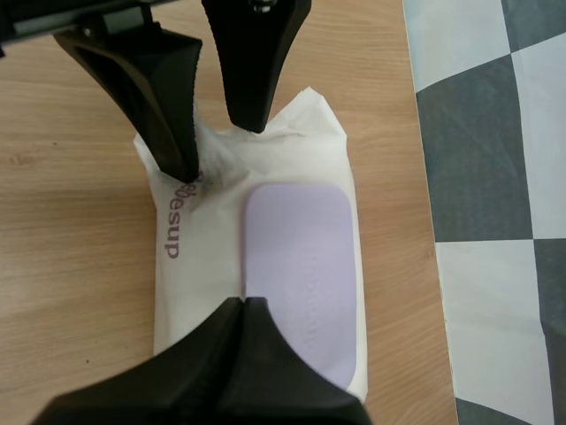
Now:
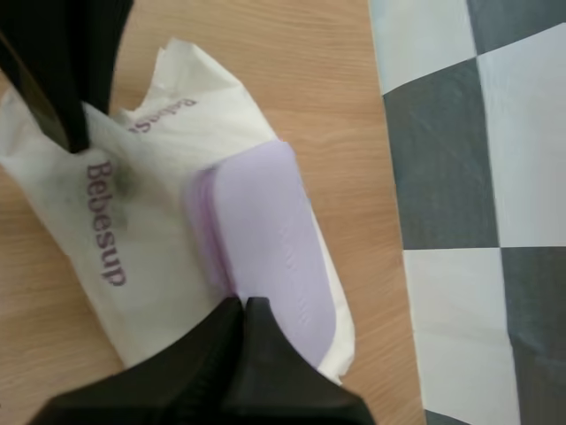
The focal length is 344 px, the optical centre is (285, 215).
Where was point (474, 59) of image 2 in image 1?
[508, 56]
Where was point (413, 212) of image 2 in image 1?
[445, 205]
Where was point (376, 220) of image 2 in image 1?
[409, 213]
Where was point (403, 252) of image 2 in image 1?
[435, 244]
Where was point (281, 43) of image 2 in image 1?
[321, 46]
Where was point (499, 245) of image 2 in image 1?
[532, 237]
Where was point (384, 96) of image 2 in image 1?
[417, 94]
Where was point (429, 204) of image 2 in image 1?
[461, 197]
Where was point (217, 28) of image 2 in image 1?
hidden
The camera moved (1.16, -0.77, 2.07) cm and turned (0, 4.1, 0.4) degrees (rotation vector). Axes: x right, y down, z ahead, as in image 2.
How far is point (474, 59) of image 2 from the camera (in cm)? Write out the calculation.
In image 1: (508, 56)
Lens distortion: small
Without the rotation = (508, 56) rotated by (0, -4.1, -0.4) degrees = (473, 61)
Disparity in y = 61 − 59 = 2 px, too small to triangulate
Estimated depth ≈ 27.0 cm
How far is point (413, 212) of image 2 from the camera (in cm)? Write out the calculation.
In image 1: (445, 205)
Lens distortion: small
Without the rotation = (445, 205) rotated by (0, -4.1, -0.4) degrees = (416, 204)
Disparity in y = 204 − 212 = -8 px, too small to triangulate
Estimated depth ≈ 32.1 cm
